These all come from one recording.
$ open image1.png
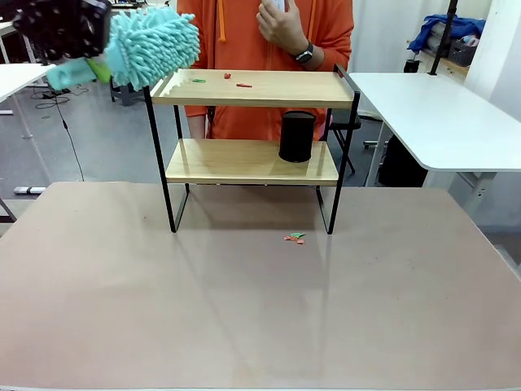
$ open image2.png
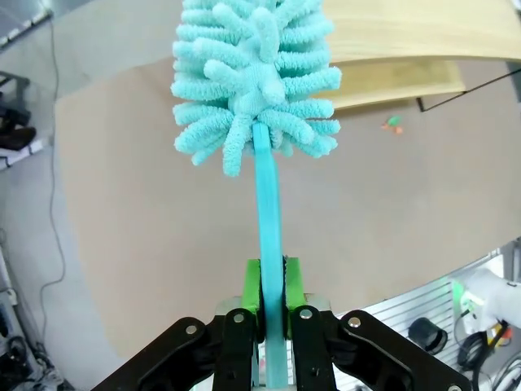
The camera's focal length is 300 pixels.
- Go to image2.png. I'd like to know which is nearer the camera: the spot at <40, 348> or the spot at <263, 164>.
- The spot at <263, 164>
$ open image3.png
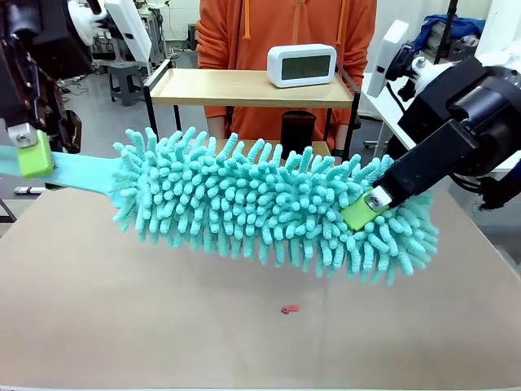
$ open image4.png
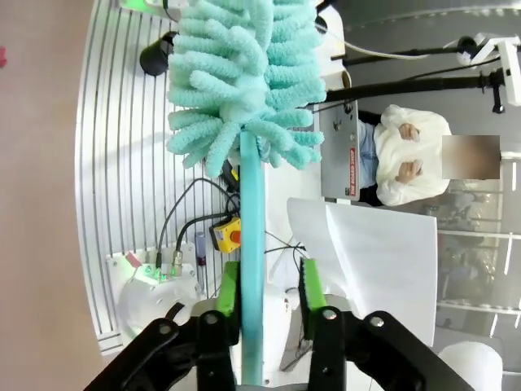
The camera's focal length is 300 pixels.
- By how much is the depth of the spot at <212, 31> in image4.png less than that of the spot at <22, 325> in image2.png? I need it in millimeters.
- 1292 mm
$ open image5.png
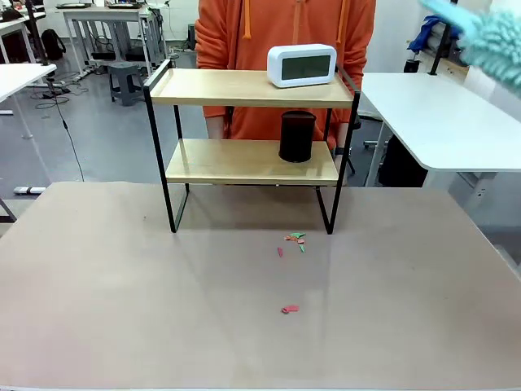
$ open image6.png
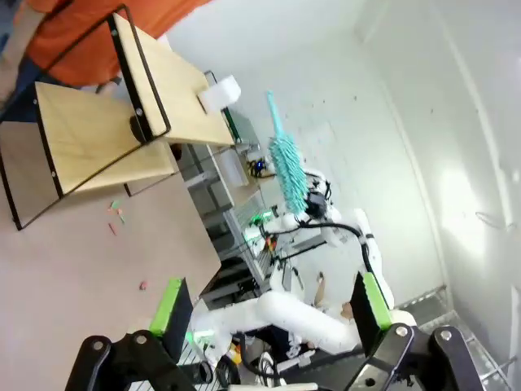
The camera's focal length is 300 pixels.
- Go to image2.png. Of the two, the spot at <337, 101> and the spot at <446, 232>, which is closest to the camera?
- The spot at <337, 101>
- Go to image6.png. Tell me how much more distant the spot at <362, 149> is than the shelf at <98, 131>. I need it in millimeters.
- 3067 mm
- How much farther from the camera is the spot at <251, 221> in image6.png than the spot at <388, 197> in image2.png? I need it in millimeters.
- 1954 mm
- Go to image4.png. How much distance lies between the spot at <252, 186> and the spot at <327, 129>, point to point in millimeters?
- 925 mm
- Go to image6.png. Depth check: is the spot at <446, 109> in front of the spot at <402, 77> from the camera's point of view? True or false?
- True
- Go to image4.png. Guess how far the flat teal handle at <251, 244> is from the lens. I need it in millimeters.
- 126 mm
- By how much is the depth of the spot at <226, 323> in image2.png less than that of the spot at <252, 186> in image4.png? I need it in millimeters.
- 25 mm
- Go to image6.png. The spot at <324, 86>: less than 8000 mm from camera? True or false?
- True
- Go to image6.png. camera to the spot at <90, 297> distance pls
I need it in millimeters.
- 514 mm
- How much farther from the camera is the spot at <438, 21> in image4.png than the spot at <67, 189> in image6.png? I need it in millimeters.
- 1296 mm
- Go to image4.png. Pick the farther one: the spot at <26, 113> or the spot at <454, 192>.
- The spot at <454, 192>
